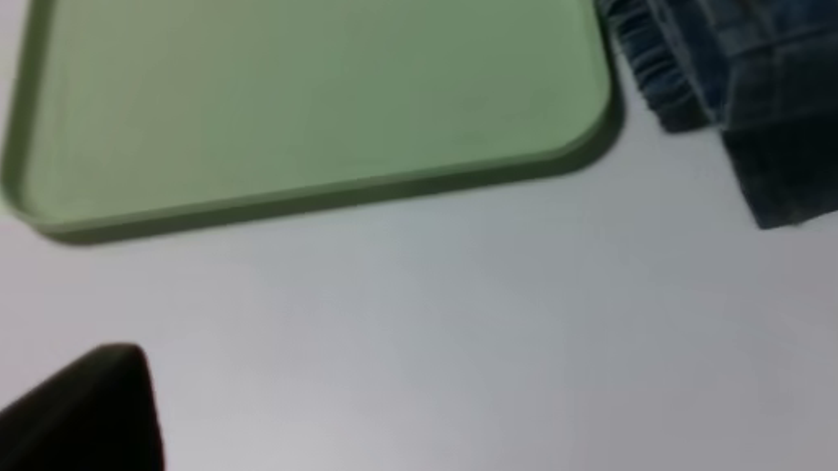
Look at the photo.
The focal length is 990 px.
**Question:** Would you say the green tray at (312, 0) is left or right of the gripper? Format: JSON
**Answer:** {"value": "left"}

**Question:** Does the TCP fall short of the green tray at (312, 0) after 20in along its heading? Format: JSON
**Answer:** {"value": false}

